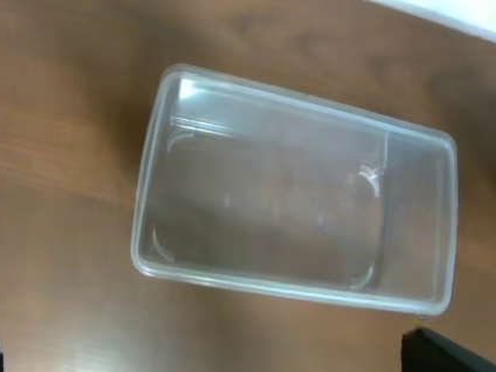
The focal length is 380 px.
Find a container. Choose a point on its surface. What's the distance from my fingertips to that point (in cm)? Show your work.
Where the fingertips would meet: pixel (214, 348), depth ≈ 9.5 cm
Container: pixel (297, 194), depth ≈ 46.3 cm
Forward = object depth - fingertip depth = 46.3 - 9.5 = 36.8 cm
Right of the fingertips ≈ 9.7 cm
Down from the fingertips ≈ -5.5 cm
Distance = sqrt(forward^2 + right^2 + down^2) = sqrt(36.8^2 + 9.7^2 + (-5.5)^2) = 38.5 cm
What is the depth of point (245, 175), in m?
0.450
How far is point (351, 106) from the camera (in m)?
0.498
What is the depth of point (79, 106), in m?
0.416
